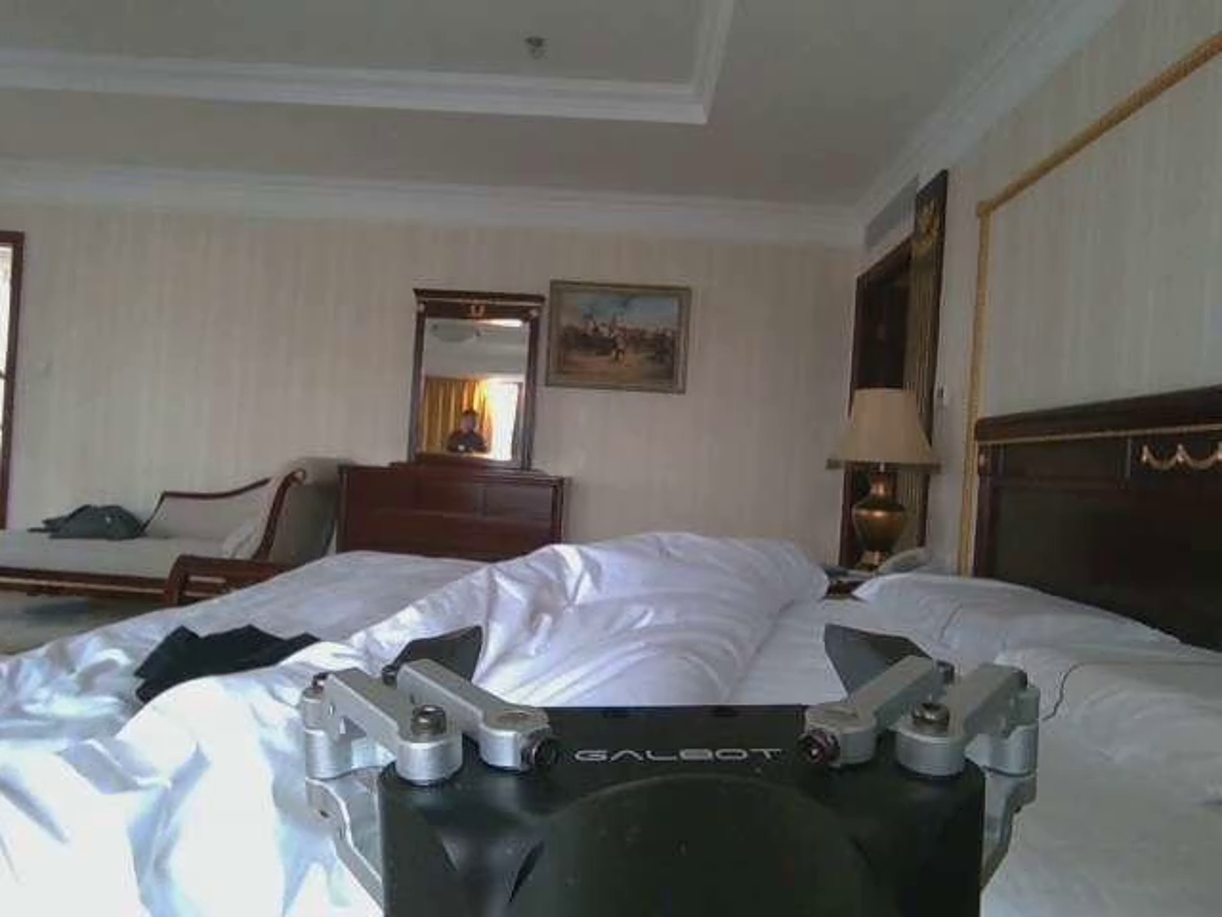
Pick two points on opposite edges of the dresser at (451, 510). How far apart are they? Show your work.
Physical size ≈ 114.2 cm
Edges: (340, 503), (561, 517)
Apparent size = √((561 - 340)² + (517 - 503)²) = 221 px
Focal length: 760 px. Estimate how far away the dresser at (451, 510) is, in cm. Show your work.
Depth = focal length × physical size / apparent size = 760 × 114.2 / 221 = 392.7 cm
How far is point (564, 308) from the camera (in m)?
4.289
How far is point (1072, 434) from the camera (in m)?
2.017
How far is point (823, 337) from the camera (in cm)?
427.8
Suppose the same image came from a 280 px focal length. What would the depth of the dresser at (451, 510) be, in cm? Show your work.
Depth = focal length × physical size / apparent size = 280 × 114.2 / 221 = 144.7 cm
